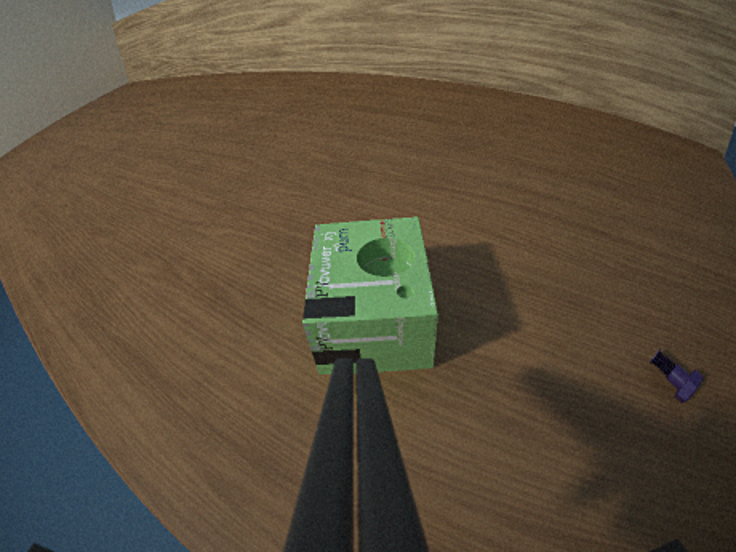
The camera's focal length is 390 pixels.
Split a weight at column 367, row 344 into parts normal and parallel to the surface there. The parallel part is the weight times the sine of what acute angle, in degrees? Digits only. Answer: 90
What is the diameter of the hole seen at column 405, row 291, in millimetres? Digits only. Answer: 9
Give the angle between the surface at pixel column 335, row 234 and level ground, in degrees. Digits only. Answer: 0
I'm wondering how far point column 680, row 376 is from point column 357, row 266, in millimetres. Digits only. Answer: 206
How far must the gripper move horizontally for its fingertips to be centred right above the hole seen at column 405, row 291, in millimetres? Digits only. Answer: 63
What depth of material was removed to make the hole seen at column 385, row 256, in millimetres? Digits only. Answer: 16
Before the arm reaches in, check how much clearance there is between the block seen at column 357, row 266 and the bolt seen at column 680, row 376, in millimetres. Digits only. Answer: 137
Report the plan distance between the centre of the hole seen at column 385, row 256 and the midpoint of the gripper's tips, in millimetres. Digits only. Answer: 88
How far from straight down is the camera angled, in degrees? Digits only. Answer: 46
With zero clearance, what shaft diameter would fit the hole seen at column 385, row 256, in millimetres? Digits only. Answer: 33
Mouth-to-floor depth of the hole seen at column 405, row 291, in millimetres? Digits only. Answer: 4
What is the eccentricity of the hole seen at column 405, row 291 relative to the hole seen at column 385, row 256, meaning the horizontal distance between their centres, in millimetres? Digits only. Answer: 30
